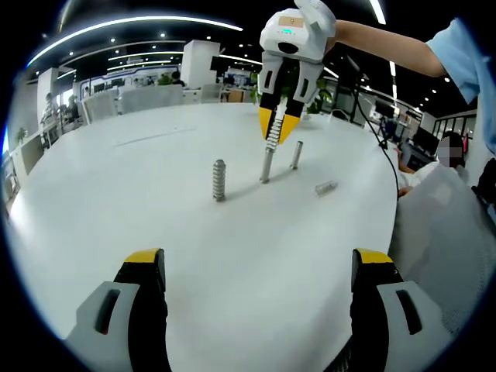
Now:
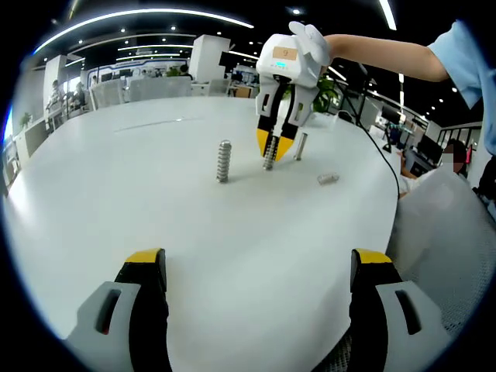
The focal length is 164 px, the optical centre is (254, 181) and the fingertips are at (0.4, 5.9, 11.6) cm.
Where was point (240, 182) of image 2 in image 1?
[237, 199]
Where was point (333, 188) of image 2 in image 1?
[331, 195]
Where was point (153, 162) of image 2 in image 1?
[150, 181]
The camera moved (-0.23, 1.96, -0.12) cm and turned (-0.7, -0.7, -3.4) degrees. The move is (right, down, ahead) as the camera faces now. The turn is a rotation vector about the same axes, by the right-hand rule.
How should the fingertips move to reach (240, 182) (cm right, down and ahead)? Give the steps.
In image 1: (237, 199)
Lens distortion: small
Without the rotation = (237, 199) rotated by (0.7, 0.7, 3.4) degrees = (238, 196)
Disparity in y = 196 - 182 = 14 px
Pixels from centre = 196 - 181 = 15 px
Depth = (focal length × move down - pixels from centre × move ahead) / disparity = (164 × 1.96 - 15 × (-0.12)) / 14 = (321.44 - (-1.8)) / 14 = 323.24 / 14 = 23.1 cm
Right of the camera = (x - centre x) × depth / focal length = (240 - 254) × 23.1 / 164 = -2.0 cm
Down from the camera = (y - centre y) × depth / focal length = (182 - 181) × 23.1 / 164 = 0.1 cm
Offset = (right, down, depth) - fingertips = (-2.0, 0.1, 23.1) - (0.4, 5.9, 11.6) = (-2.4, -5.8, 11.5) cm
Between the fingers? no
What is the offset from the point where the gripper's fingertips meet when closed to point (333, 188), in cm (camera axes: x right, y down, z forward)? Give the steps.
In image 1: (331, 195)
Lens distortion: too large to triangulate
Estimated depth ≈ 27.2 cm
Right of the camera ≈ 14.1 cm
Down from the camera ≈ 1.3 cm
Offset = (right, down, depth) - fingertips = (14.1, 1.3, 27.2) - (0.4, 5.9, 11.6) = (13.7, -4.6, 15.6) cm
Between the fingers? no
